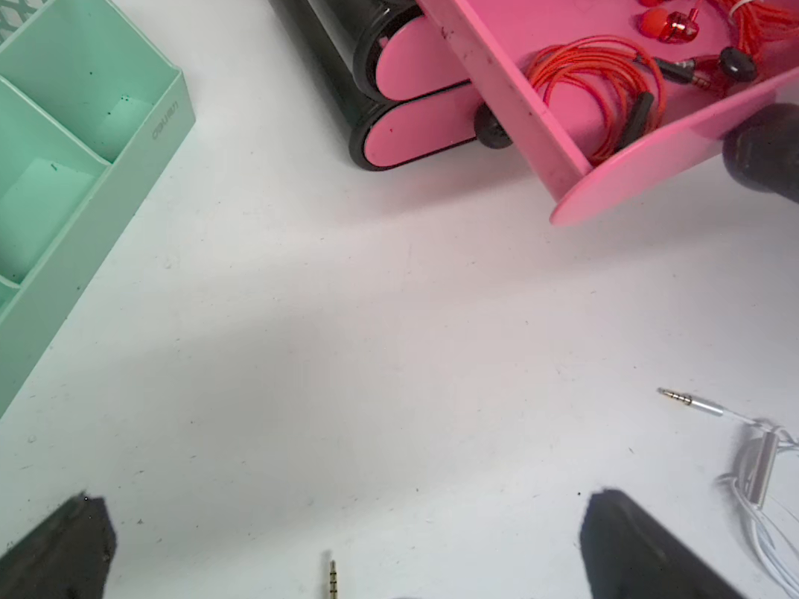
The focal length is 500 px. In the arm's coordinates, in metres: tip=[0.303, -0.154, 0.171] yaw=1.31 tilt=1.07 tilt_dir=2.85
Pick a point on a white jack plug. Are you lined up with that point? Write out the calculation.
White jack plug: pixel (332, 588)
Spot straight below the gripper: (332, 564)
Gap right in the picture ≈ 0.000 m
Gap up in the picture ≈ -0.009 m
Picture right, in the arm's axes = (cos(yaw), sin(yaw)) = (cos(1.31), sin(1.31)) = (0.258, 0.966)
Picture up, in the arm's axes = (-sin(yaw), cos(yaw)) = (-0.966, 0.258)
Move = gap right · picture right + gap up · picture up = 0.000 · (0.258, 0.966) + (-0.009) · (-0.966, 0.258) = (0.009, -0.002) m
Target = tip + move = (0.303, -0.154) + (0.009, -0.002) = (0.312, -0.156) m
Distance to move = √(0.009² + (-0.002)²) = 0.009 m
Lined up (within 0.02 m)? 0.009 < 0.02, so yes
